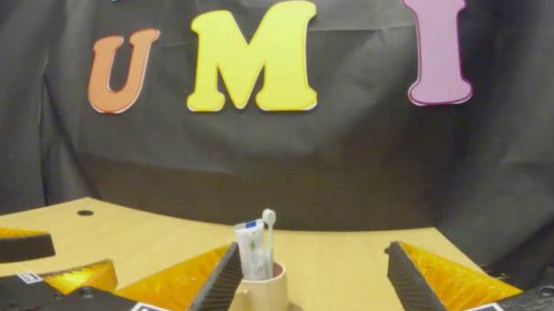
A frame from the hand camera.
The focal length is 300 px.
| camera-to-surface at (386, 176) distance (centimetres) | 66.1 |
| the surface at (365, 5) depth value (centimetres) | 60.2 |
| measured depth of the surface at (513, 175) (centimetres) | 52.4 |
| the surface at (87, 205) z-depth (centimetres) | 88.7 |
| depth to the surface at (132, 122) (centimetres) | 85.8 |
